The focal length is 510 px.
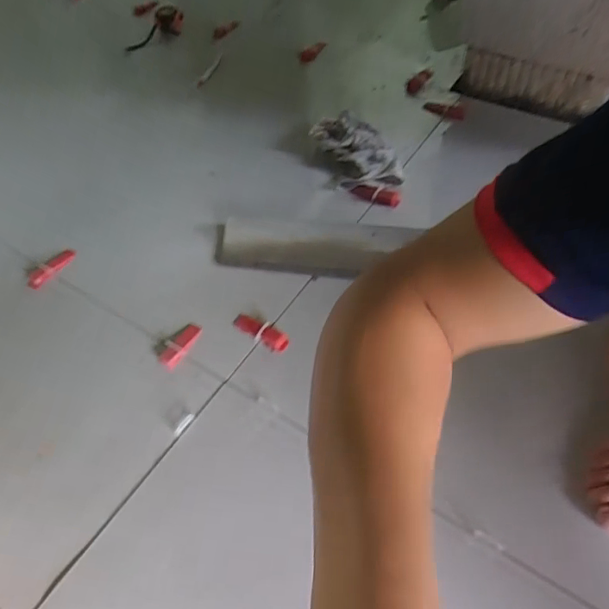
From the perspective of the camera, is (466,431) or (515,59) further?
(515,59)

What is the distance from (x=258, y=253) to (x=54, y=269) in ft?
1.047

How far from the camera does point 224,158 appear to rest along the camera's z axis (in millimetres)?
964

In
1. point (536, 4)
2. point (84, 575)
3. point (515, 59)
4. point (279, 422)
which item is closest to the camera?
point (84, 575)

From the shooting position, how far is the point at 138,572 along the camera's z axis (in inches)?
21.41

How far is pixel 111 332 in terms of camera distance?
726 mm

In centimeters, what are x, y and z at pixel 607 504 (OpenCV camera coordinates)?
(31.9, 21.0, 53.2)

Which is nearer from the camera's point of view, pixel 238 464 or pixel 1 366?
pixel 238 464

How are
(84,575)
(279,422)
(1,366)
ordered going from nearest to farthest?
(84,575) < (279,422) < (1,366)

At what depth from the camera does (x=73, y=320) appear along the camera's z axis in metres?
0.723

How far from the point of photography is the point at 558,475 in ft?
1.846

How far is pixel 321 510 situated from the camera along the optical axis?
0.242 meters

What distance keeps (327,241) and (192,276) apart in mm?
217

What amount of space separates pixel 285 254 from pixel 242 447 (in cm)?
29.6

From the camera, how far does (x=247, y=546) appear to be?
22.53 inches

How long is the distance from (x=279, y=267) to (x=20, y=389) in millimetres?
396

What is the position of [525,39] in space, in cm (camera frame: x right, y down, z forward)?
(38.4, -46.0, 87.8)

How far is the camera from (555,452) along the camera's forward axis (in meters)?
0.570

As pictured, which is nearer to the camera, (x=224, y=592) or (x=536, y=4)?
(x=224, y=592)

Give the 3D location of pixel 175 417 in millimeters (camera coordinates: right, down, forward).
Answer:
(-167, 146, 654)

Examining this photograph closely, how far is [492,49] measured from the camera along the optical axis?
3.076ft

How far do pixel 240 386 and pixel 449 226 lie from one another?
0.420m

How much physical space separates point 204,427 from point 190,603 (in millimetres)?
188
